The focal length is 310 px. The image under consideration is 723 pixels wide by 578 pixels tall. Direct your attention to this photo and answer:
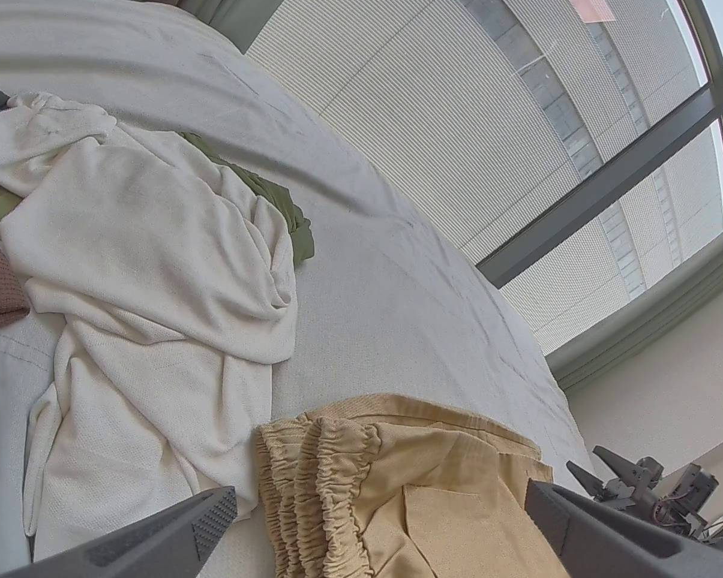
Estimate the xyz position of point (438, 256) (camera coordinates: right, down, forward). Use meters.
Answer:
(0.201, -0.086, 0.800)

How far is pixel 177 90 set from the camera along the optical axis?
13.77 inches

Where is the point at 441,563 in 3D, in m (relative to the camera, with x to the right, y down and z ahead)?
(0.046, 0.158, 0.134)

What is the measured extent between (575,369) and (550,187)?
44.17 inches

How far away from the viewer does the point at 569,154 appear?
45.68 inches

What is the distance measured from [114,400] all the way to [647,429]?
2240 mm

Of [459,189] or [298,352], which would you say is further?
[459,189]

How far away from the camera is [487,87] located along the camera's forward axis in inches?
40.00

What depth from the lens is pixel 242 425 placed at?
13.6 centimetres

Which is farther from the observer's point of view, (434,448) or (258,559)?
(434,448)

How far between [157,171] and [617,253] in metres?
1.826

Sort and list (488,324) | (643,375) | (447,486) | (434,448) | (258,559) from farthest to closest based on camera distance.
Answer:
1. (643,375)
2. (488,324)
3. (447,486)
4. (434,448)
5. (258,559)

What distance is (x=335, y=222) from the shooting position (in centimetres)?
43.3

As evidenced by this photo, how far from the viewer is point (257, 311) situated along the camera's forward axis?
168mm

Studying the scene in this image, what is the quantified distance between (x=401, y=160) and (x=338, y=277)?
95.6 centimetres

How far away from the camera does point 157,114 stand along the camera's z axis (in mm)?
275

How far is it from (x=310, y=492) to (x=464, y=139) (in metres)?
1.283

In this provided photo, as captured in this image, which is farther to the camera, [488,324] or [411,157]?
[411,157]

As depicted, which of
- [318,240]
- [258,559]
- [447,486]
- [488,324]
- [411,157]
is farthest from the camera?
[411,157]

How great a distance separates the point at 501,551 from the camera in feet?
0.600

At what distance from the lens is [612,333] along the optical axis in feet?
4.798

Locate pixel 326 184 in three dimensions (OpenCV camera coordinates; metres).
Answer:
(-0.054, -0.161, 0.474)

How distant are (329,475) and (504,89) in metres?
1.350
